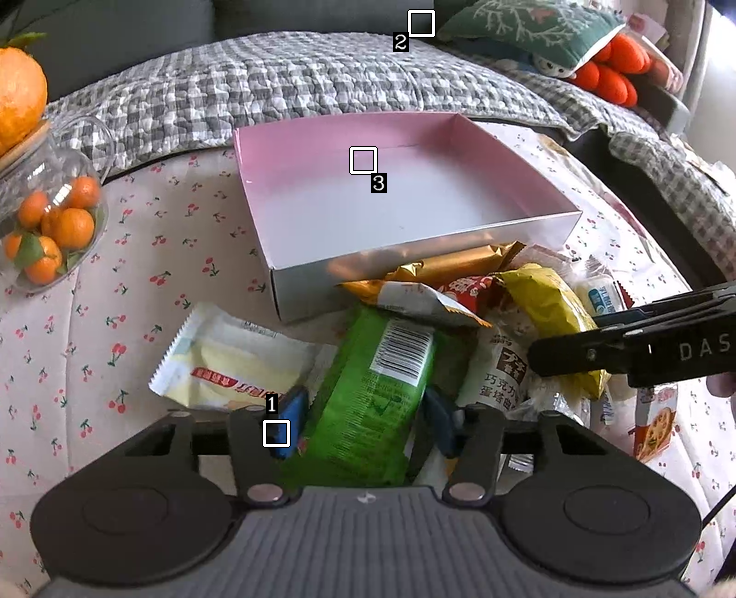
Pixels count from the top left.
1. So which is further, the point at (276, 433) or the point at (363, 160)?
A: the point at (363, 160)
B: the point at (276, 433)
A
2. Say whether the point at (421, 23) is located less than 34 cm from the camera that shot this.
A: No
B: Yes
A
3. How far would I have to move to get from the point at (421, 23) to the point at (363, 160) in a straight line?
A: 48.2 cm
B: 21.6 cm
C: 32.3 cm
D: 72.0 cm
D
